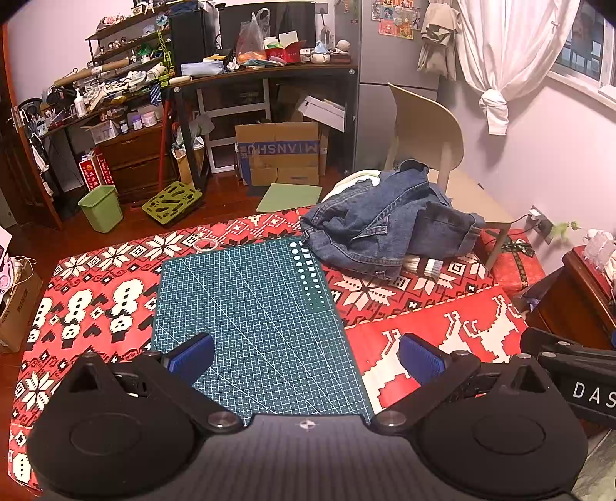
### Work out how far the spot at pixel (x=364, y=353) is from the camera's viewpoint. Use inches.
Depth: 15.2 inches.

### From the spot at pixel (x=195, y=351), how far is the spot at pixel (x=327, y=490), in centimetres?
Roughly 8.6 centimetres.

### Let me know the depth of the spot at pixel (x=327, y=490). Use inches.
Roughly 1.6 inches from the viewpoint.

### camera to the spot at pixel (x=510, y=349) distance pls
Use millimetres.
That's 376 millimetres.

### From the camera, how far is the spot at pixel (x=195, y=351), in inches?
Maybe 4.3 inches.

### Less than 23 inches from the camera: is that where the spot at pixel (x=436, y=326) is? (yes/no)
Yes

